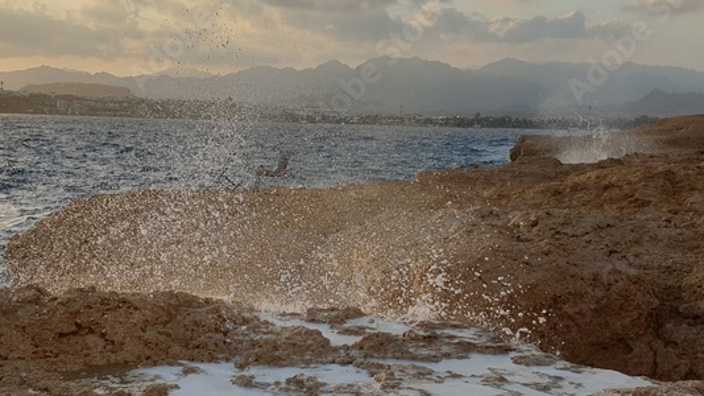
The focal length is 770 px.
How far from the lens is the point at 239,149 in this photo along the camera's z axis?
5309 centimetres

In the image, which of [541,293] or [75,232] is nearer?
[541,293]

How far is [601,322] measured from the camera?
23.2ft

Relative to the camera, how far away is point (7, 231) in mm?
16603

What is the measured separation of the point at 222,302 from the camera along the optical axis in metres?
6.73

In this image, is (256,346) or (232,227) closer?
(256,346)

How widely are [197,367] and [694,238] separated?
5372mm

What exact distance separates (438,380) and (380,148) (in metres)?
62.7

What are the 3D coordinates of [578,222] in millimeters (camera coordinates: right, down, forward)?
(2456, 272, 8646)

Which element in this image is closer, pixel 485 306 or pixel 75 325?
pixel 75 325

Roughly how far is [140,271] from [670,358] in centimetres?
736

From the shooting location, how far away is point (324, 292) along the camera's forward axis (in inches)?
361

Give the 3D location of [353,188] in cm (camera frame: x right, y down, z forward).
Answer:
(2, -22, 1741)

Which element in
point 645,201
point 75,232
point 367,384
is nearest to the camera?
point 367,384

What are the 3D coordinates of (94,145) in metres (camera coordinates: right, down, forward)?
(-19.48, -3.93, 56.32)

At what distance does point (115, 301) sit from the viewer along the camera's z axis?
615 centimetres

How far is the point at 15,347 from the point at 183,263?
240 inches

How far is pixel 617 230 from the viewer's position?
8433 mm

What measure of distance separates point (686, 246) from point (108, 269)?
25.8 ft

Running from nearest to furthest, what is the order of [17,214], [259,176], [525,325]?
[525,325], [17,214], [259,176]

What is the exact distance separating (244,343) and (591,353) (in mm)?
3195

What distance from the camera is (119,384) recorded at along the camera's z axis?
5.00 m

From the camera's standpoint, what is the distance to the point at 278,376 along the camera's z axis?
17.3ft
